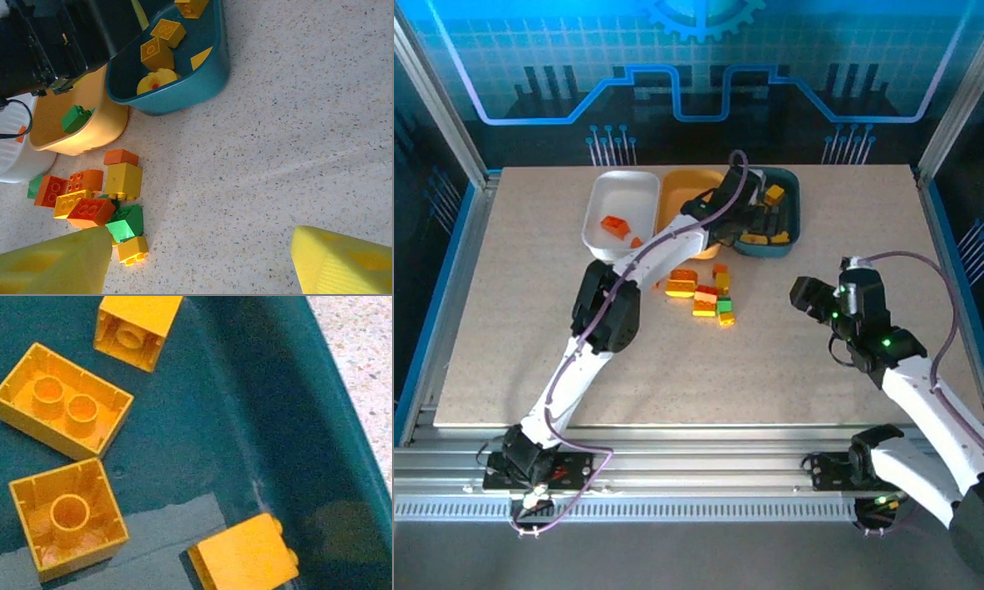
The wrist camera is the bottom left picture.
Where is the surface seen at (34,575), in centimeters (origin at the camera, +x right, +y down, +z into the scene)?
(-6.5, 5.3, 18.0)

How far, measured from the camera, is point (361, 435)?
0.176 metres

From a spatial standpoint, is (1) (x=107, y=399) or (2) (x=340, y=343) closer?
(1) (x=107, y=399)

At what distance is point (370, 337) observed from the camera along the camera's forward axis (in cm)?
29.4

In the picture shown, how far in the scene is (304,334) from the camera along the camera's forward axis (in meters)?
0.192

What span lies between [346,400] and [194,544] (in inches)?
3.55

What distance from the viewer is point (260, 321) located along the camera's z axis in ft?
0.692

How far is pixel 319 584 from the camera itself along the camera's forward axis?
7.74 inches

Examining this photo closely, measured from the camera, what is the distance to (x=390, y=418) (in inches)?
10.73

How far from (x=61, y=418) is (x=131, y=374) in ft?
0.157

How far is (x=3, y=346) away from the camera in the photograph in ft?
0.703

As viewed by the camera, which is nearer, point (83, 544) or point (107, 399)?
point (83, 544)

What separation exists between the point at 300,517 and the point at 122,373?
0.110 metres

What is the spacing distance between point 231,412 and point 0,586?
0.134 metres

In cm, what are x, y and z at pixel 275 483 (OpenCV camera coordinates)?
(3.9, 2.0, 21.9)

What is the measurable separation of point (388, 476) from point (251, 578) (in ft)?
0.377

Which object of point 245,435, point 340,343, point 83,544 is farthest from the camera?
point 340,343

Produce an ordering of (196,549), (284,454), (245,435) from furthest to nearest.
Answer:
(245,435)
(284,454)
(196,549)

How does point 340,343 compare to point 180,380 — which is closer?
point 180,380

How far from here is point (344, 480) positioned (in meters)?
0.178

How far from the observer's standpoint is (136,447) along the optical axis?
0.215m

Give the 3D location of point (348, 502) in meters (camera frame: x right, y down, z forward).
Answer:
(0.060, 0.024, 0.178)

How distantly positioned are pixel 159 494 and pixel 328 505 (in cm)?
7.5
